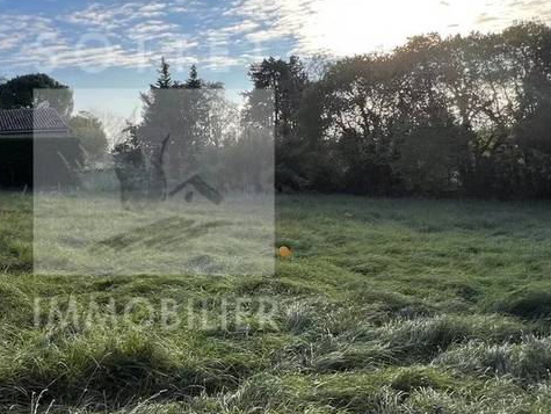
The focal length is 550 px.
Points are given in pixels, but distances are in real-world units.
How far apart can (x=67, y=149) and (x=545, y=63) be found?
45.9ft

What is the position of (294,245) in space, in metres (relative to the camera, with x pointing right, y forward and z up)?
(0.19, 8.49, -0.56)

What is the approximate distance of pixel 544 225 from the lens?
1144 centimetres

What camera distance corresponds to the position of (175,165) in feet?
54.6

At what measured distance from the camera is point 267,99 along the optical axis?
64.8 ft

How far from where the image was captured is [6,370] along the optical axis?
274cm

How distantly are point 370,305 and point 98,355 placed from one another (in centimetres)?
271

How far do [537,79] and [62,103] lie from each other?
16.7 meters

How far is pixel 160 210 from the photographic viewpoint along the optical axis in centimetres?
1126

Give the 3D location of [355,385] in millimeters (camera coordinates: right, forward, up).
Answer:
(394, 3189, -968)

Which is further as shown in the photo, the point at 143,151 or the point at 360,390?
the point at 143,151

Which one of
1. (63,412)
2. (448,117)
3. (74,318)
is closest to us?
(63,412)

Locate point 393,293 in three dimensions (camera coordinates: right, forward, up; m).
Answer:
(1.02, 5.48, -0.80)

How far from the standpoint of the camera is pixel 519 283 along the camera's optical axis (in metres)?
6.30

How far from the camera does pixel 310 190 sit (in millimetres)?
18476

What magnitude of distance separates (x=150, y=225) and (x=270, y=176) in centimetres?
872

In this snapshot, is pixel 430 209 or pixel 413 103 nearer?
pixel 430 209

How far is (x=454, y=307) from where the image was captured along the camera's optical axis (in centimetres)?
526

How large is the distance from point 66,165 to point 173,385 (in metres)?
15.1

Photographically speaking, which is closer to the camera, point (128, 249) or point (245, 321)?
point (245, 321)

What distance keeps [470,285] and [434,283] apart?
325mm

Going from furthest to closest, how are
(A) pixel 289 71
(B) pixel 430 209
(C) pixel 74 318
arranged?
(A) pixel 289 71 → (B) pixel 430 209 → (C) pixel 74 318

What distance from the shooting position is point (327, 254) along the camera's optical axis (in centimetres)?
784
